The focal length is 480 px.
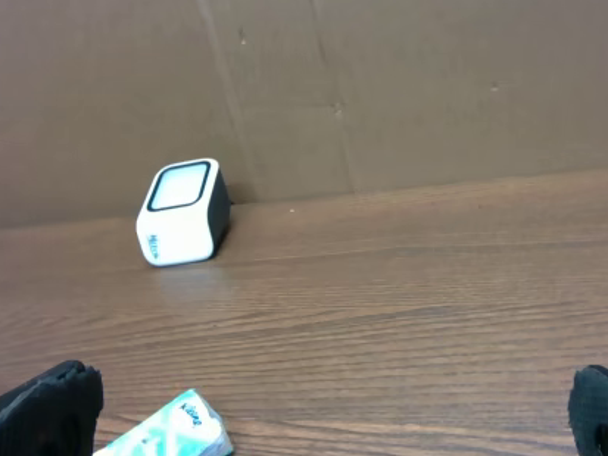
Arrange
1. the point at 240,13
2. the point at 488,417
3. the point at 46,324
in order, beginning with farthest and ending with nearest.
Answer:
the point at 240,13 → the point at 46,324 → the point at 488,417

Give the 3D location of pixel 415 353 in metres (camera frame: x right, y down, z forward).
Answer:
(0.085, 0.095, 0.359)

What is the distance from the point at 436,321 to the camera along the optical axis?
38.5 cm

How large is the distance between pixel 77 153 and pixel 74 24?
0.201m

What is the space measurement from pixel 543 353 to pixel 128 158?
0.637 meters

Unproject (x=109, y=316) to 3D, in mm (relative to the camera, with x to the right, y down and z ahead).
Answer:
(-201, 93, 520)

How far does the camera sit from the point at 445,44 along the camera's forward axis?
535 millimetres

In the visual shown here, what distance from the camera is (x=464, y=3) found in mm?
507

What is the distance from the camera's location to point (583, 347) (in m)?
0.321

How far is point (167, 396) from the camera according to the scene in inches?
15.24

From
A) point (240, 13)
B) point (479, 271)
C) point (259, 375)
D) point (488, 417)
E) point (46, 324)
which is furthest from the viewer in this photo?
point (240, 13)

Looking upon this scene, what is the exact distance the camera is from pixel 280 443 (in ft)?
1.047

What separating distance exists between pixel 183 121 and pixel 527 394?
563 millimetres

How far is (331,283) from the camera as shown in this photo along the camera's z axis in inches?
18.60

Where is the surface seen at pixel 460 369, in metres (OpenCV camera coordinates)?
(0.111, 0.101, 0.333)

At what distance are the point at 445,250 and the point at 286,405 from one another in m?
0.225

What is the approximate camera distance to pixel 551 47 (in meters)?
0.503

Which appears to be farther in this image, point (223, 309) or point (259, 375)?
point (223, 309)

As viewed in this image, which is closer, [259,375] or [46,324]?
[259,375]

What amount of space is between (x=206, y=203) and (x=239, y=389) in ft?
0.840

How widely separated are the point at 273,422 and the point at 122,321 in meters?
0.239

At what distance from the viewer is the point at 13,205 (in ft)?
2.876

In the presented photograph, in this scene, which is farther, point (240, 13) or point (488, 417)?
point (240, 13)
